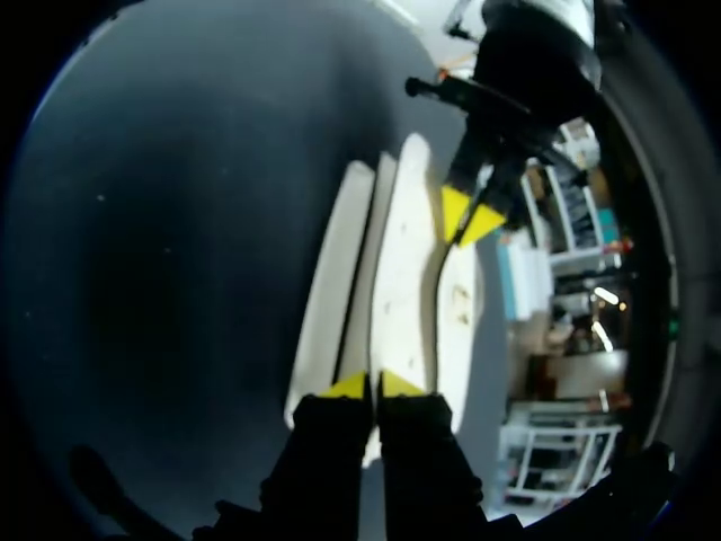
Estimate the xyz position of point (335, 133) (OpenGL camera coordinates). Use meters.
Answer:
(-0.031, 0.125, -0.175)

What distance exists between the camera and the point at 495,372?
36.8 cm

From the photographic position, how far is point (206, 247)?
10.1 centimetres

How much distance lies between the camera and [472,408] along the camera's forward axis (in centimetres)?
29.0

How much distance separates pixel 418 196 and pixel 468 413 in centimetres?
29.0

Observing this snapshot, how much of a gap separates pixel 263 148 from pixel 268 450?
0.186 metres

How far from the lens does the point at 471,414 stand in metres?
0.288

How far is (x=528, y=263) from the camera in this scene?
4.551ft

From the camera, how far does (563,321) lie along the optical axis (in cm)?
267.5

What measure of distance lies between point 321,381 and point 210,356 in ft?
0.213

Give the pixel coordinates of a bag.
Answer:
(400, 271)

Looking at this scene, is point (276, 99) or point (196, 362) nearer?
point (196, 362)

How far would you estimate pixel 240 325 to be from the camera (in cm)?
11.0

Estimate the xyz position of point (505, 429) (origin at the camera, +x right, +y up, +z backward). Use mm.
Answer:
(1780, -1994, -2394)

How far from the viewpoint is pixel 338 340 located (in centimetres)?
14.1

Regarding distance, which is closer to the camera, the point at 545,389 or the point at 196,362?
the point at 196,362

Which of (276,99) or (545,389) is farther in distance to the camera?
(545,389)

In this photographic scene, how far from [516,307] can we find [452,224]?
159.2 cm
